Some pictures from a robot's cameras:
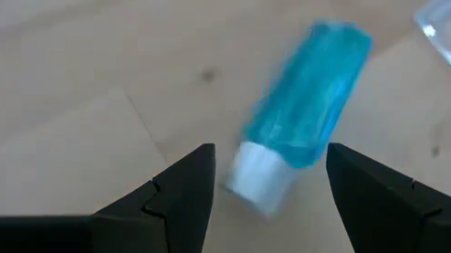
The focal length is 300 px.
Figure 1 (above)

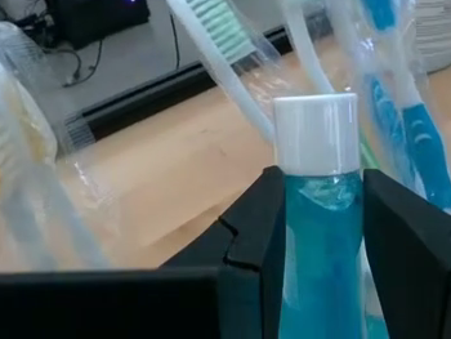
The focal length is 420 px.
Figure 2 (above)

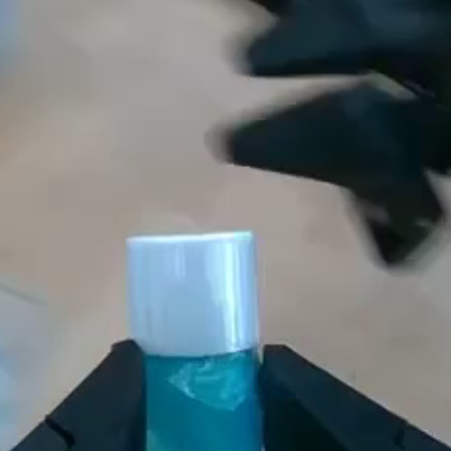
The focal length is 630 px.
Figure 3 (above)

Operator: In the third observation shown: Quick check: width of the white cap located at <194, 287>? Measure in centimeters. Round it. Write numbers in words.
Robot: two centimetres
